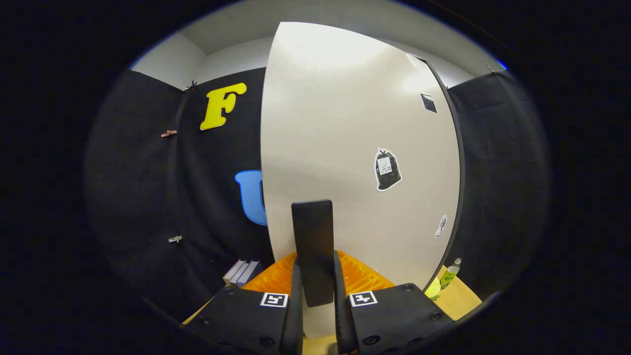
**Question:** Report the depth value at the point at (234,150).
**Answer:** 25.9 in.

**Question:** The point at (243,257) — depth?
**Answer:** 27.0 in.

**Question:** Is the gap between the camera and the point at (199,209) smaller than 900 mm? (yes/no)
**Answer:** Yes.

